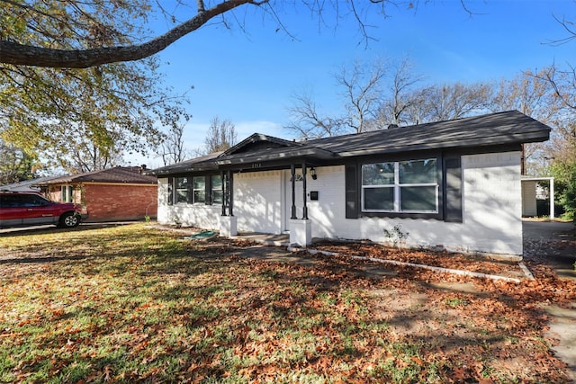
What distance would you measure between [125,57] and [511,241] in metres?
8.58

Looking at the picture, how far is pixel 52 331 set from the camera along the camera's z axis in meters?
3.39

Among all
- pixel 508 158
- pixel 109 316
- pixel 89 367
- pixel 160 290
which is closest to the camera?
pixel 89 367

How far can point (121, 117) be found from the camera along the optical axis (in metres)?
8.45

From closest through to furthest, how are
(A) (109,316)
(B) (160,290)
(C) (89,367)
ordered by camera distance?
(C) (89,367) → (A) (109,316) → (B) (160,290)

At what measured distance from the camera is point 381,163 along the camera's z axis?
7.99m

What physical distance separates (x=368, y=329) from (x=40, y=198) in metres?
16.2

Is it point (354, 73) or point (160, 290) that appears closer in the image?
point (160, 290)

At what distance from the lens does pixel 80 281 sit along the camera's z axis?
527 centimetres

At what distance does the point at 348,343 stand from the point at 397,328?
741mm

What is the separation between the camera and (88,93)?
8.04m

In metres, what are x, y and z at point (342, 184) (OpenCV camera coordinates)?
(1.73, -0.23, 8.70)

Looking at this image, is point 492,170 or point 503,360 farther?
point 492,170

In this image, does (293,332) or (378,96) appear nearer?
(293,332)

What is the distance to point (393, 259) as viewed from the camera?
6.39 metres

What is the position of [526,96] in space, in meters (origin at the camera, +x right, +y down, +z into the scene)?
(19.56, -7.84, 22.56)

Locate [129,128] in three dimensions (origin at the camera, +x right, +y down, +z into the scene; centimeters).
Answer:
(-495, -199, 856)

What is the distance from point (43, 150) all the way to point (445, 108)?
2910cm

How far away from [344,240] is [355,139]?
12.4ft

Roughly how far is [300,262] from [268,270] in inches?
38.0

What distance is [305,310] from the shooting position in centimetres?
387

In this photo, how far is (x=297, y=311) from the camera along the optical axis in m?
3.84

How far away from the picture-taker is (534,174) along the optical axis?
83.4ft
